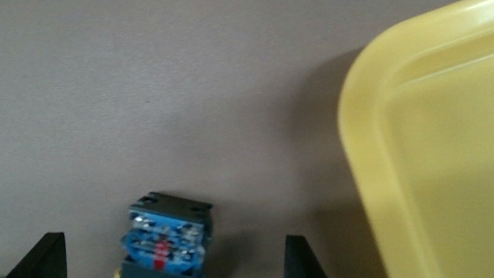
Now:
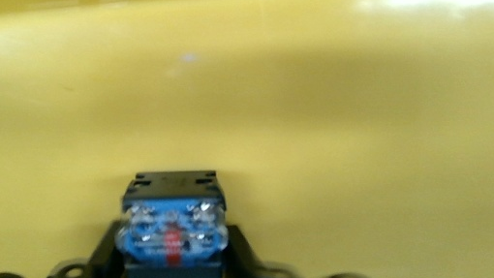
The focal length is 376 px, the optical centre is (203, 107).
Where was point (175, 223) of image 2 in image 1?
moved
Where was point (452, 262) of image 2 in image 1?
out of view
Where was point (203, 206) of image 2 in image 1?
moved
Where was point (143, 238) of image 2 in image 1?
moved
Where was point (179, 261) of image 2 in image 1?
moved
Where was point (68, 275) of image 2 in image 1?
on the gripper
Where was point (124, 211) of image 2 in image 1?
moved
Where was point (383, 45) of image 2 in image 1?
out of view
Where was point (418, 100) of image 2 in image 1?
out of view
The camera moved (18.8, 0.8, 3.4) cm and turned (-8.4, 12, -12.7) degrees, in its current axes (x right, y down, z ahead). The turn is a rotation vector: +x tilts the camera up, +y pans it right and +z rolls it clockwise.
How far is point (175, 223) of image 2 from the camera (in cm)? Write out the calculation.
In image 1: it moved, so can't triangulate
Estimated depth ~ 12.9 cm
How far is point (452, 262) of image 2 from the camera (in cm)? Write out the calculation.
In image 1: out of view, so can't triangulate
Estimated depth ~ 16.4 cm
